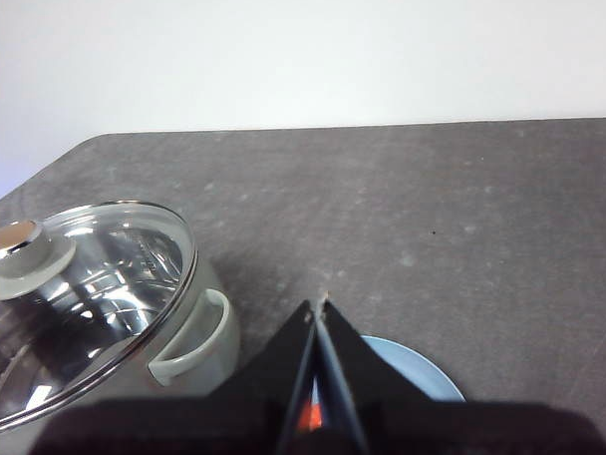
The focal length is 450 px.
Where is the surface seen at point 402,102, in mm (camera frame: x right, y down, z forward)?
(165, -208, 742)

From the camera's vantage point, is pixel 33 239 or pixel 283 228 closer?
pixel 33 239

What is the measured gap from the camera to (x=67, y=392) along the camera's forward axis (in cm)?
27.6

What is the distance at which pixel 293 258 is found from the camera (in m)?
0.541

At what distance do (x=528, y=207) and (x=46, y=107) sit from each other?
101.7 cm

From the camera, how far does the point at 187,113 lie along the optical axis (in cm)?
91.4

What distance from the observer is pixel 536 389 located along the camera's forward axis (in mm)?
353

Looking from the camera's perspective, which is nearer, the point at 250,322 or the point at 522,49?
the point at 250,322

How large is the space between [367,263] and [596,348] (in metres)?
0.228

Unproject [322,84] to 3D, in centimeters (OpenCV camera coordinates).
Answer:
(3.4, -24.7, 77.2)

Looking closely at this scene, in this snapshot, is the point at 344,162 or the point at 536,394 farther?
the point at 344,162

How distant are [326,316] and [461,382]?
0.989ft

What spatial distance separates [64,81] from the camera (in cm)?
96.8

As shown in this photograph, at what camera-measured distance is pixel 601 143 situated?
23.36 inches

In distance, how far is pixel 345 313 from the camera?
45.6cm

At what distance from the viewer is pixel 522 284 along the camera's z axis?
0.435m

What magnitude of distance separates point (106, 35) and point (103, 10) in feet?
0.149
